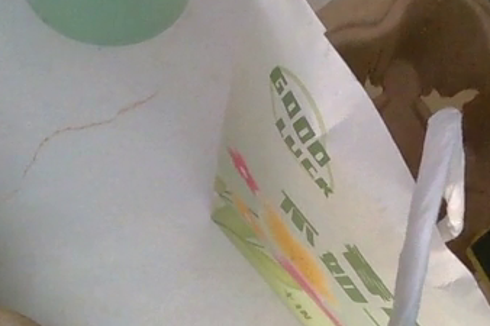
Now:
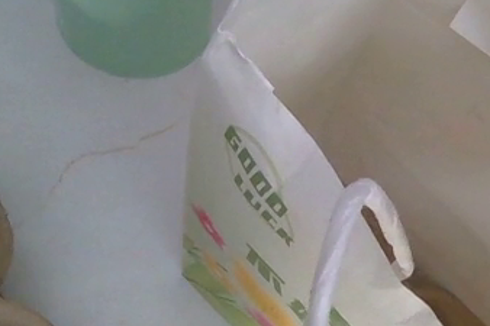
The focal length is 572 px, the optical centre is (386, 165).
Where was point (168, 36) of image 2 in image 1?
[141, 1]
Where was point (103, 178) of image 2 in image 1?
[80, 156]
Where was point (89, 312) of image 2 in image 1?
[71, 297]
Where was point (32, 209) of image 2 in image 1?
[6, 191]
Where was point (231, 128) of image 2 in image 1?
moved
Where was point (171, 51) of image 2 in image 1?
[146, 16]
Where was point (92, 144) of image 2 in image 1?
[66, 119]
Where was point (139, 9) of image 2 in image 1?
out of view
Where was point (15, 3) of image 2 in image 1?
out of view
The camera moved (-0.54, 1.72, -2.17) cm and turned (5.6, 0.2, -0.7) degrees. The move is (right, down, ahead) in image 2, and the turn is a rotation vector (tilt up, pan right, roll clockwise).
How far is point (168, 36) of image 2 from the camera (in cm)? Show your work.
Same point in image 1: (141, 1)
Lens distortion: small
With the camera's turn undone = (141, 1) rotated by (-5.6, -0.2, 0.7) degrees = (146, 57)
Parallax in x = 146 - 168 = -22 px
Pixels from centre = 146 - 386 = -240 px
Depth = (focal length * move right - pixels from centre * move ahead) / parallax = (572 * (-0.54) - (-240) * (-2.17)) / (-22) = (-308.88 - 520.8) / (-22) = -829.68 / (-22) = 37.7 cm
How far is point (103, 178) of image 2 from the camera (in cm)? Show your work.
Same point in image 1: (80, 156)
Lens distortion: small
With the camera's turn undone = (80, 156) rotated by (-5.6, -0.2, 0.7) degrees = (76, 208)
Parallax in y = 208 - 178 = 30 px
Pixels from centre = 208 - 165 = 43 px
Depth = (focal length * move down - pixels from centre * move ahead) / parallax = (572 * 1.72 - 43 * (-2.17)) / 30 = (983.84 - (-93.31)) / 30 = 1077.15 / 30 = 35.9 cm
